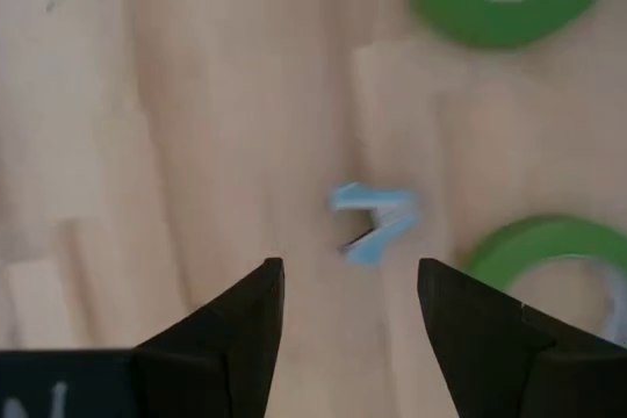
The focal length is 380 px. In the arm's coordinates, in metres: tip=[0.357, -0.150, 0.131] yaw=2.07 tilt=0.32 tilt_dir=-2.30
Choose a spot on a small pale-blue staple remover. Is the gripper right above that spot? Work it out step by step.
Small pale-blue staple remover: pixel (397, 218)
Going straight down, the gripper lands at: (358, 234)
Error right in the image ~ 0.024 m
Error up in the image ~ 0.010 m
Image right, in the arm's axes = (cos(yaw), sin(yaw)) = (cos(2.07), sin(2.07)) = (-0.479, 0.878)
Image up, in the arm's axes = (-sin(yaw), cos(yaw)) = (-0.878, -0.479)
Move = error right * image right + error up * image up = 0.024 * (-0.479, 0.878) + 0.010 * (-0.878, -0.479) = (-0.020, 0.016) m
Goal = tip + move = (0.357, -0.150) + (-0.020, 0.016) = (0.337, -0.134) m
Distance to move = sqrt((-0.020)**2 + 0.016**2) = 0.026 m
Lined up (within 0.02 m)? 0.026 >= 0.02, so no
